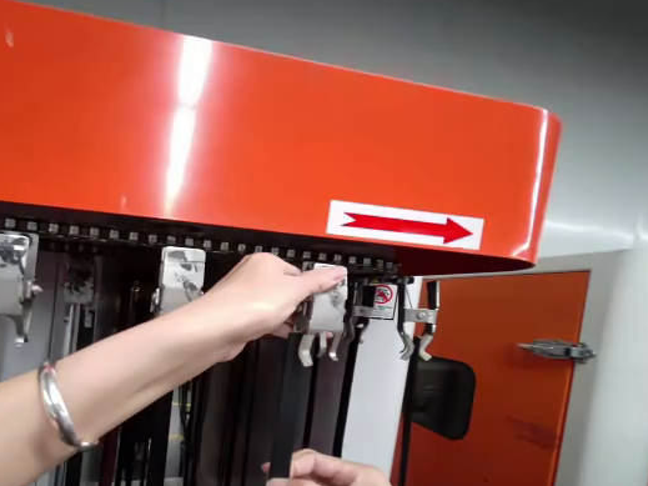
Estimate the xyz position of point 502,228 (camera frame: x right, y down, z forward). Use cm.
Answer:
(13.5, -1.1, 37.0)

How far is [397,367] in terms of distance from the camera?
604 mm

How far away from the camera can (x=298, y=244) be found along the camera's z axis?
31.5 cm

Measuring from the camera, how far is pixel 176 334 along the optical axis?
0.174 meters

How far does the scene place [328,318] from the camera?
27.3 centimetres

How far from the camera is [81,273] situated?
353mm

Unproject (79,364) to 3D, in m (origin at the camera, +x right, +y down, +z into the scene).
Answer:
(-0.106, 0.069, 0.150)

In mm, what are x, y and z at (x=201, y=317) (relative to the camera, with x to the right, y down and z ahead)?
(-59, 47, 186)

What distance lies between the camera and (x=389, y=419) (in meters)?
0.600

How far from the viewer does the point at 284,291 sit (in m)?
0.216

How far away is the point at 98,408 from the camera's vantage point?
5.82 inches

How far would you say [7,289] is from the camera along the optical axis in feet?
0.624
